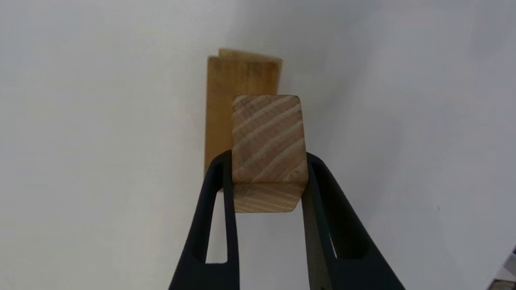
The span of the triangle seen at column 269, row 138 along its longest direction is 0.045 metres.
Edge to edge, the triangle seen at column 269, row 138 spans 0.025 metres.
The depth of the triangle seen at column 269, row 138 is 0.109 metres.
